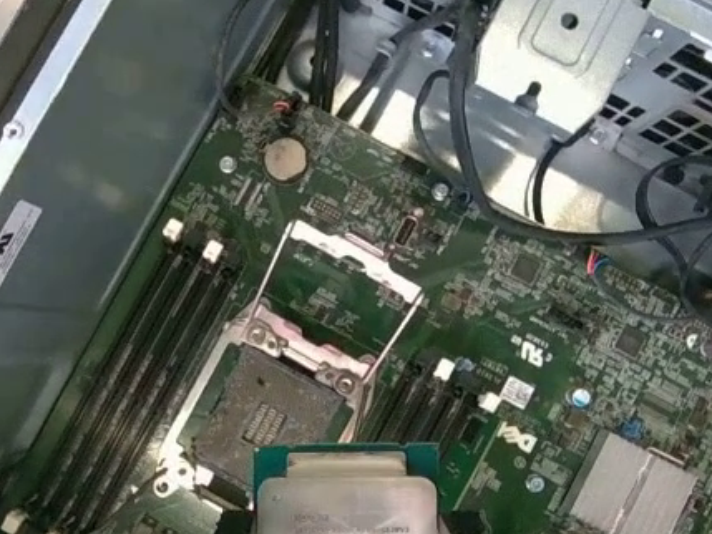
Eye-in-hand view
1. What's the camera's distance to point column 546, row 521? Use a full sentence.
The depth of point column 546, row 521 is 30.1cm.
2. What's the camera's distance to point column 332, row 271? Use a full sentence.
The depth of point column 332, row 271 is 30.7cm.
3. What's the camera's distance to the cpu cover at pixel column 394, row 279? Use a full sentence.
The depth of the cpu cover at pixel column 394, row 279 is 30.7cm.
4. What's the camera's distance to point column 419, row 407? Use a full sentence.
The depth of point column 419, row 407 is 29.9cm.
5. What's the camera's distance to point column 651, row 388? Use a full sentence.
The depth of point column 651, row 388 is 30.9cm.
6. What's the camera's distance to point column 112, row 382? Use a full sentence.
The depth of point column 112, row 382 is 29.6cm.
